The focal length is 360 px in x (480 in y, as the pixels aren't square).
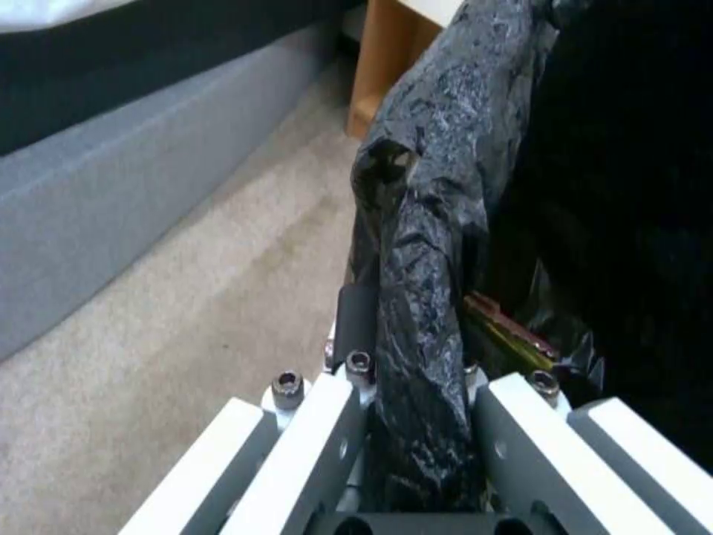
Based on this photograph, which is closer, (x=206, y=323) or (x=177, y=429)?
(x=177, y=429)

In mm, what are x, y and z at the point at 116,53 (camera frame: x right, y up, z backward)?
(-305, 203, -452)

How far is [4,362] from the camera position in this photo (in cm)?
47.1

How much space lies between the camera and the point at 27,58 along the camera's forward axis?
0.372 meters

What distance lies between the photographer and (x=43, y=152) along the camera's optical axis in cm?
42.6

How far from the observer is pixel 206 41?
1.869 feet

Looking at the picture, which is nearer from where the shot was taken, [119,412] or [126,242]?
[119,412]

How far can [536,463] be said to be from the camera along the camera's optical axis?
7.1 centimetres

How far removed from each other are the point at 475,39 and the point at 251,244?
605 mm

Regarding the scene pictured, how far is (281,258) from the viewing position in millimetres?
680

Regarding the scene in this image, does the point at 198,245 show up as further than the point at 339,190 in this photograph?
No

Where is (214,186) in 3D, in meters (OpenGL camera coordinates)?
(-0.291, 0.125, -0.725)

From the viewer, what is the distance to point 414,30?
3.400 feet

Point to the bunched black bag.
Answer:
(438, 186)

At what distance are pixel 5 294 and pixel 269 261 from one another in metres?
0.353

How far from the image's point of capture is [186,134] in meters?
0.594

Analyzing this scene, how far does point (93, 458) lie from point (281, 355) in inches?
9.96

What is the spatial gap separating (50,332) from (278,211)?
15.40 inches
